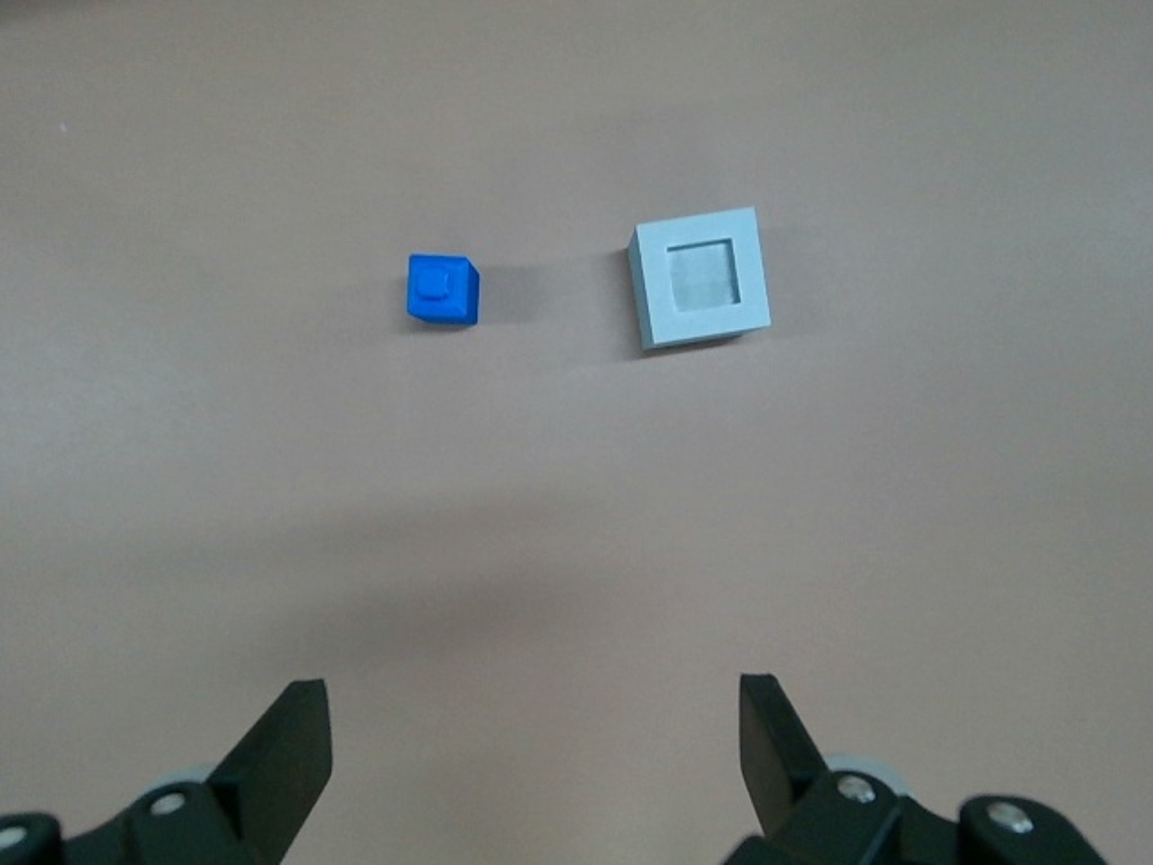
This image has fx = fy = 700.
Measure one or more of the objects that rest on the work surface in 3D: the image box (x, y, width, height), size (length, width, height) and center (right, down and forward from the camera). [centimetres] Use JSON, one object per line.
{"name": "small blue cube", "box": [407, 254, 72, 72], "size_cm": [4.9, 4.9, 8.7], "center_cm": [-10.2, -10.9, 55.5]}

